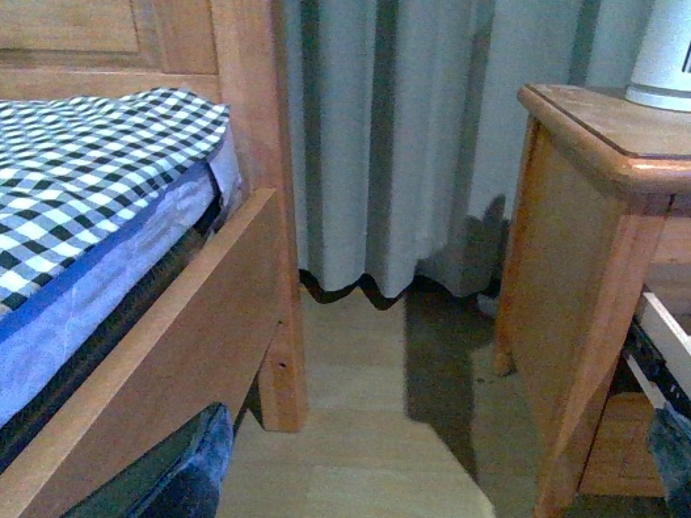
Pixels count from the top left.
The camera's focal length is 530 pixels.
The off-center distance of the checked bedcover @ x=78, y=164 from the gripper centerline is 210 mm to the left.
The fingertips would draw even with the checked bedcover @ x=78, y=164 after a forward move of 261 mm.
